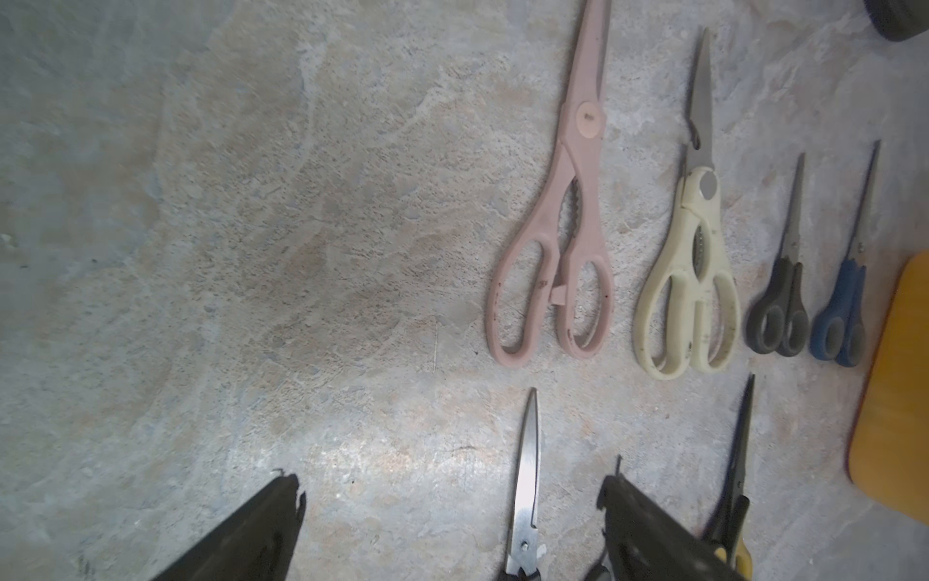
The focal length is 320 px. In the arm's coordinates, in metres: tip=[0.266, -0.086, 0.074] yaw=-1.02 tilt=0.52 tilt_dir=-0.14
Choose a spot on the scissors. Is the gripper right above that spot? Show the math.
Scissors: pixel (576, 160)
Spot straight below the gripper: (407, 407)
Gap right in the image ~ 0.086 m
Gap up in the image ~ 0.113 m
Image right, in the arm's axes = (cos(yaw), sin(yaw)) = (cos(-1.02), sin(-1.02)) = (0.523, -0.852)
Image up, in the arm's axes = (-sin(yaw), cos(yaw)) = (0.852, 0.523)
Move = gap right * image right + gap up * image up = 0.086 * (0.523, -0.852) + 0.113 * (0.852, 0.523) = (0.141, -0.014) m
Target = tip + move = (0.266, -0.086) + (0.141, -0.014) = (0.407, -0.100) m
Distance to move = sqrt(0.141**2 + (-0.014)**2) = 0.142 m
Lined up (within 0.02 m)? 0.142 >= 0.02, so no
